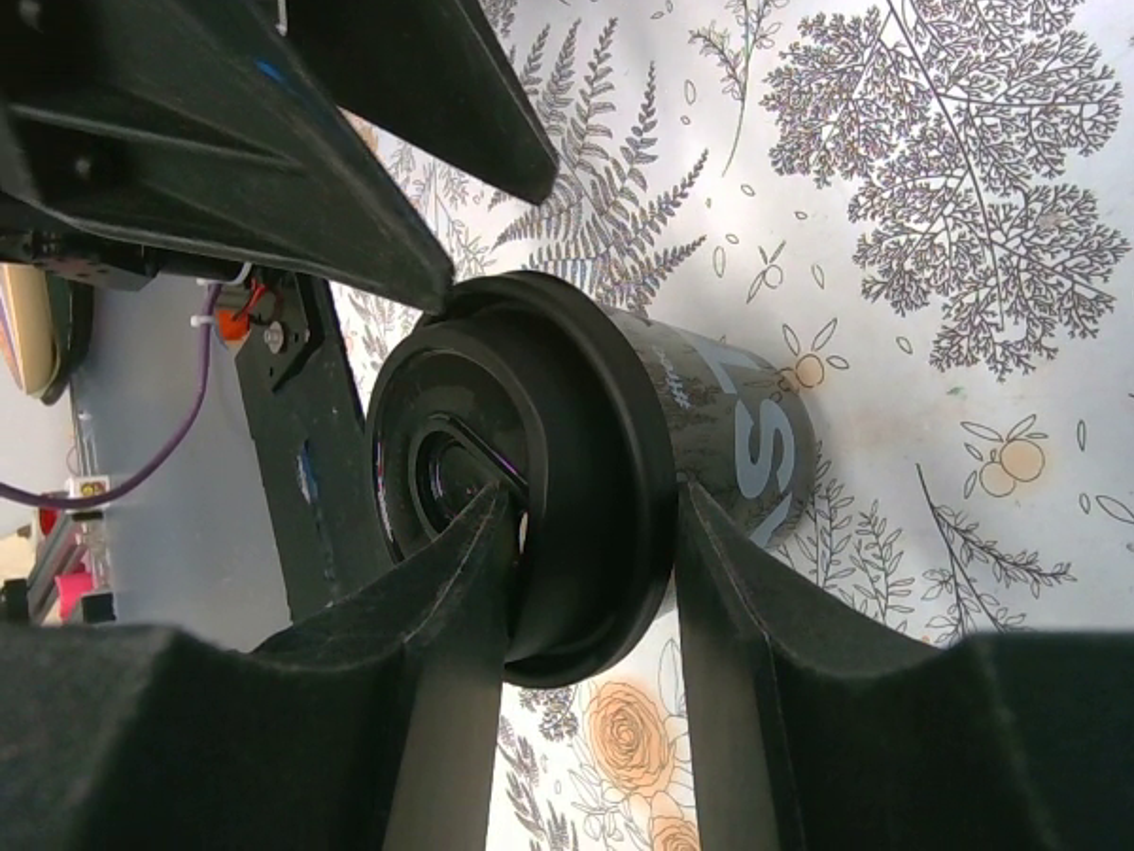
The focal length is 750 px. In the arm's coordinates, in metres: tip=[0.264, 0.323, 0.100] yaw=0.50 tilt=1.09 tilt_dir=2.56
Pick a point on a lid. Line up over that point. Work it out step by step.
Lid: pixel (601, 435)
Going straight down, the gripper lands at: (769, 482)
Gap right in the image ~ 0.009 m, ignoring height (the point only appears left of the landing spot because of the viewpoint)
Gap up in the image ~ 0.014 m
Image right, in the arm's axes = (cos(yaw), sin(yaw)) = (cos(0.50), sin(0.50)) = (0.878, 0.479)
Image up, in the arm's axes = (-sin(yaw), cos(yaw)) = (-0.479, 0.878)
Move = gap right * image right + gap up * image up = 0.009 * (0.878, 0.479) + 0.014 * (-0.479, 0.878) = (0.001, 0.017) m
Goal = tip + move = (0.264, 0.323) + (0.001, 0.017) = (0.265, 0.340) m
Distance to move = sqrt(0.001**2 + 0.017**2) = 0.017 m
Lined up to begin with (within 0.02 m)? 0.017 < 0.02, so yes
